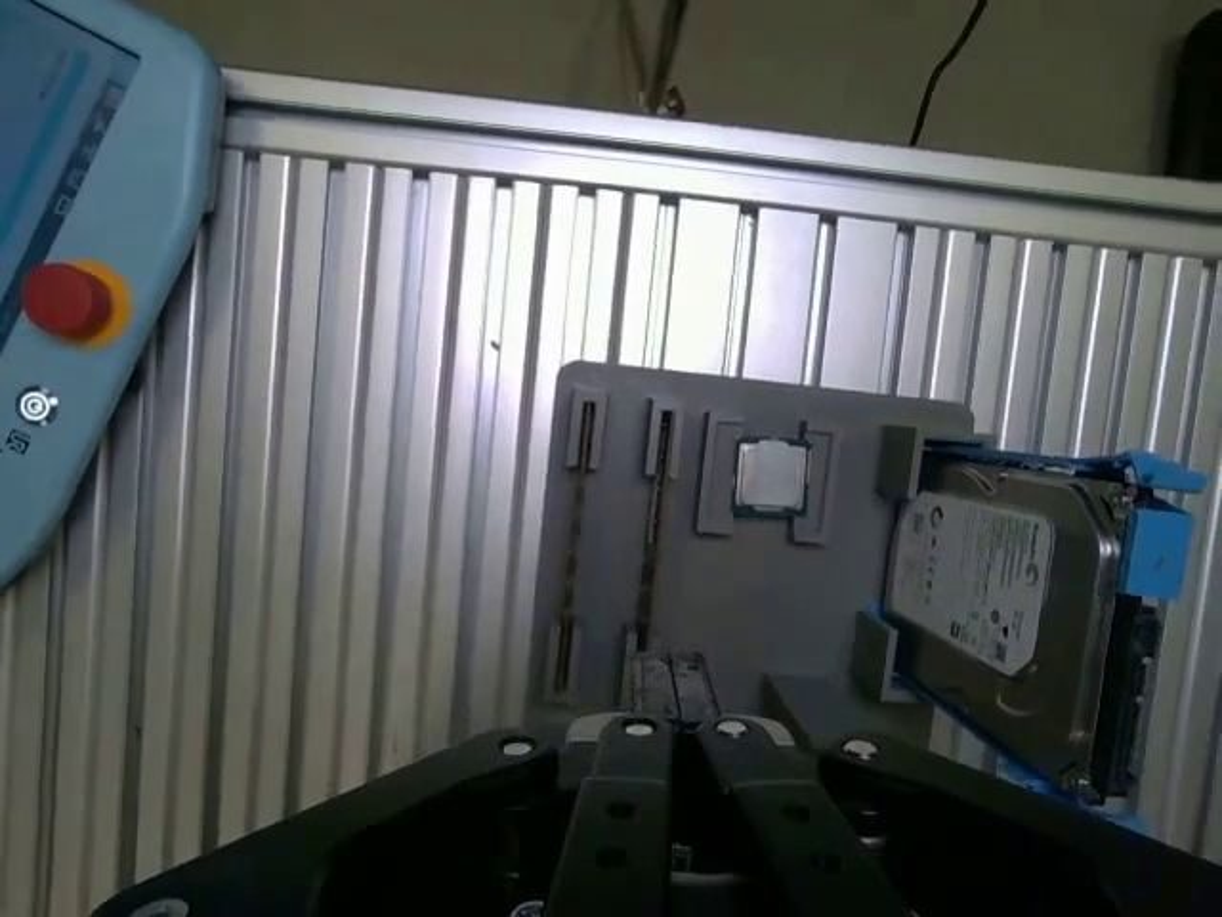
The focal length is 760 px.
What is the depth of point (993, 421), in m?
0.379
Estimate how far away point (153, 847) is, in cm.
37.6
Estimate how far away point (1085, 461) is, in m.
0.243
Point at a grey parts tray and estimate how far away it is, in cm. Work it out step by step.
Position in the image: (757, 562)
Edges: (543, 532), (885, 567)
Apparent size = sqrt((885 - 543)^2 + (567 - 532)^2) = 344 px
Real size ≈ 17.0 cm
Distance from the camera = focal length * real size / apparent size = 760 * 17.0 / 344 = 37.6 cm
